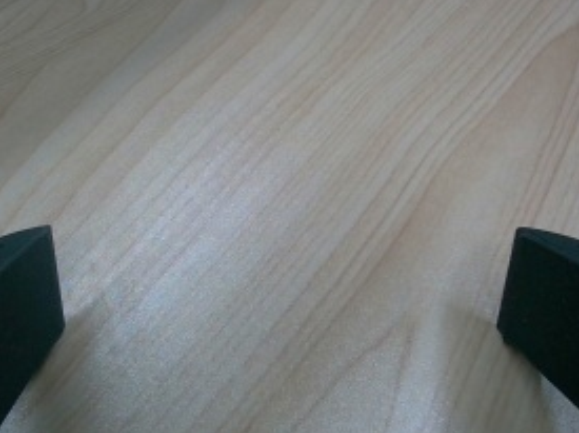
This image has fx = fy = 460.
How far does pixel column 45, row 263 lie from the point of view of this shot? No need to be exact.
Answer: 8 centimetres
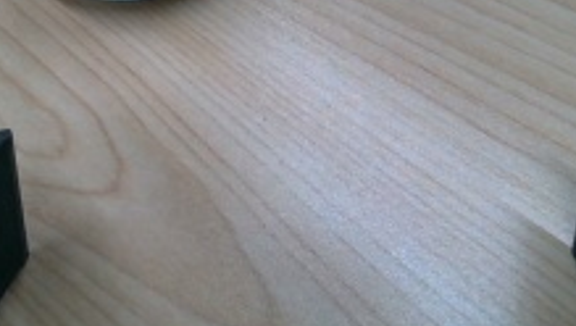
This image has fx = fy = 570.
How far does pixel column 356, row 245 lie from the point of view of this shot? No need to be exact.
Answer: 9 centimetres
